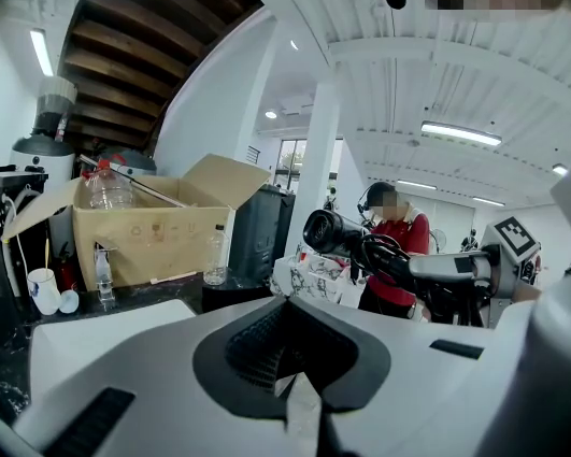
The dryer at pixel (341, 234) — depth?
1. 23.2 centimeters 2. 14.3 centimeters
1
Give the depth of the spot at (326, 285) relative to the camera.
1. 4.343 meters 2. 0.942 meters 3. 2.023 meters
2
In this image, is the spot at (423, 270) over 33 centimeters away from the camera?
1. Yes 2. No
2
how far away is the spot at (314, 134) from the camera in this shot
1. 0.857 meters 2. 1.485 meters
2
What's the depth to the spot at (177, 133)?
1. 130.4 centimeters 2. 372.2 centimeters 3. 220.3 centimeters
1
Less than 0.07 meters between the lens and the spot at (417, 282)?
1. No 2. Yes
1
